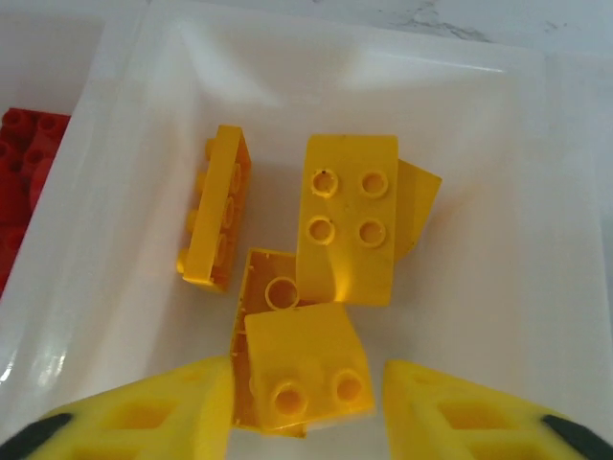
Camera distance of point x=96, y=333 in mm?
It's 89 millimetres away.

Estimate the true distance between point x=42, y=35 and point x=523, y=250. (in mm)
It comes to 162 millimetres.

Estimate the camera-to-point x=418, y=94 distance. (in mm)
I'd say 123 millimetres.

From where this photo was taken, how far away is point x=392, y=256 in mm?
Looks like 122 millimetres.

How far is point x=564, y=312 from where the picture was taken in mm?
Approximately 88 millimetres.

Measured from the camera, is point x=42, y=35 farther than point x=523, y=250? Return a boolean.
true

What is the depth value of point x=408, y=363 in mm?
Looks like 87 millimetres.

